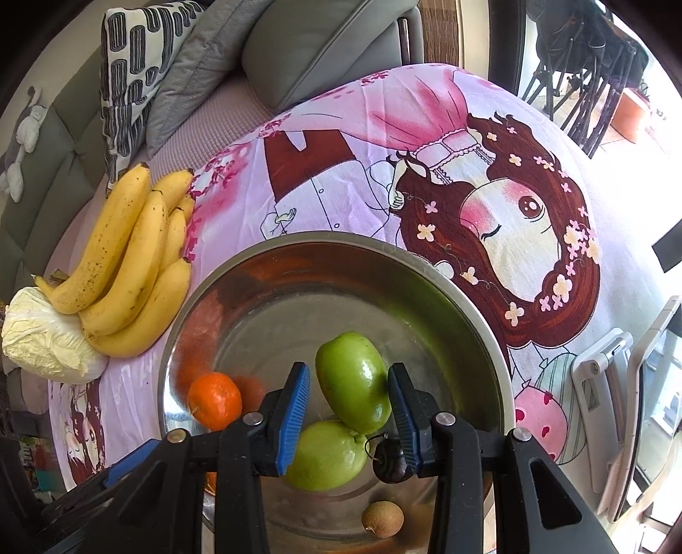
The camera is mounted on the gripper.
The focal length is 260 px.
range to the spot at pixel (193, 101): 31.4 cm
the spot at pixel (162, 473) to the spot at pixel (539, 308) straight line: 20.1 cm
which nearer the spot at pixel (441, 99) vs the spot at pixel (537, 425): The spot at pixel (537, 425)
